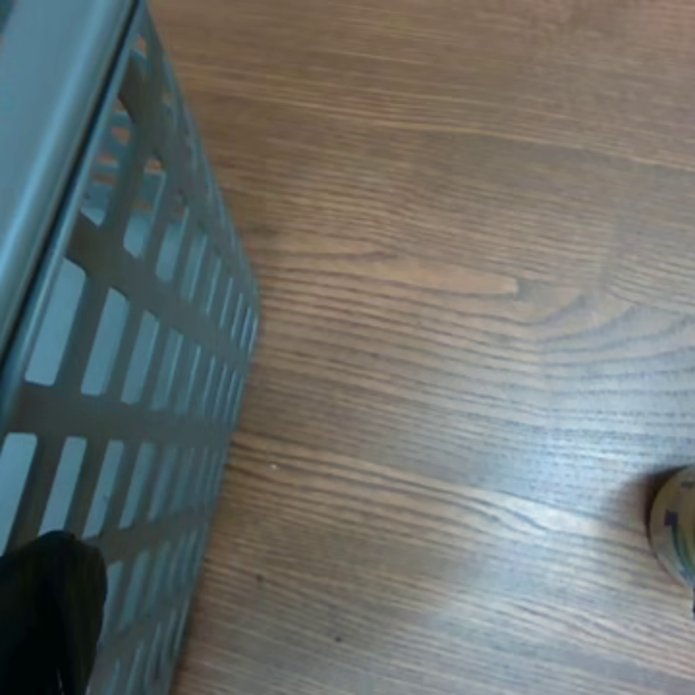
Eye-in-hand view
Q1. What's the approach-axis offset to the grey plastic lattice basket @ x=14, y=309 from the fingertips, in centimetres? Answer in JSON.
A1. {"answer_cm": 0.7}

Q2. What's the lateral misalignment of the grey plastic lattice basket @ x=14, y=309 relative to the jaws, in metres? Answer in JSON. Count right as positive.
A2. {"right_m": -0.050}

